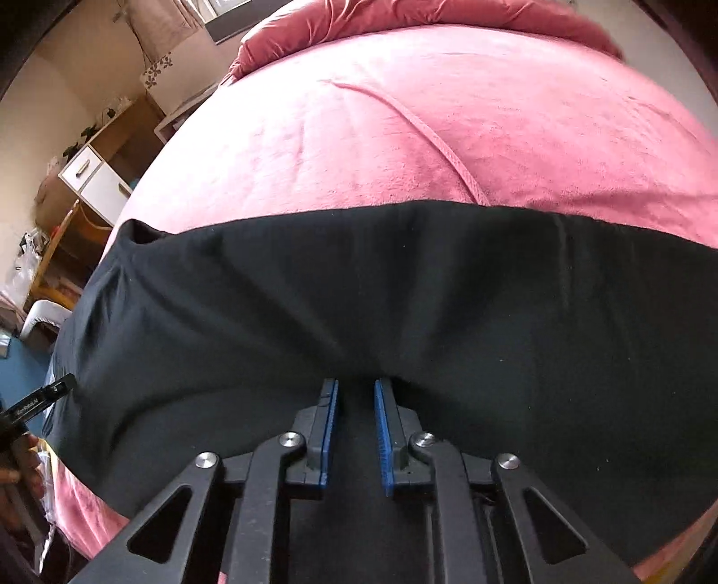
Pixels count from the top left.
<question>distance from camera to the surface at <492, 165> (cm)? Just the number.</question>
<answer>15.1</answer>
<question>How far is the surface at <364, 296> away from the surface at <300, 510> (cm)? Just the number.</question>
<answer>10.0</answer>
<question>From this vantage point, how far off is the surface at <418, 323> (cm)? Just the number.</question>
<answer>11.6</answer>
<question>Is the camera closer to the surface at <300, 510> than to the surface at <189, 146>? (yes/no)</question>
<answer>Yes.</answer>
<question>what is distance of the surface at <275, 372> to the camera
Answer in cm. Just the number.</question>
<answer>12.5</answer>
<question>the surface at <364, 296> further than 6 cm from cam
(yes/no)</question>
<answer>Yes.</answer>
